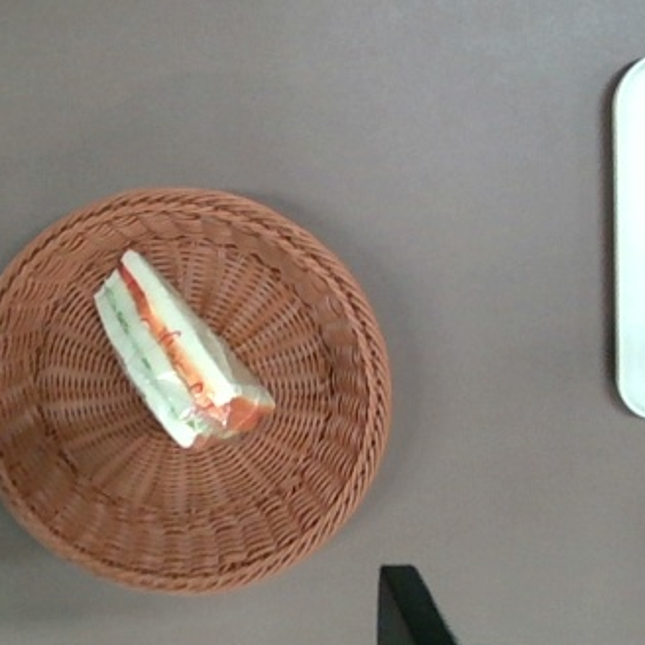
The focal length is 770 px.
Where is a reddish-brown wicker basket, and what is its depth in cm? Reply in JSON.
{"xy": [36, 472], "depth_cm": 55.8}
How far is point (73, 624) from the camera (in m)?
0.625
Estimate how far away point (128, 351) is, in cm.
49.2
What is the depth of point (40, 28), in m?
0.519
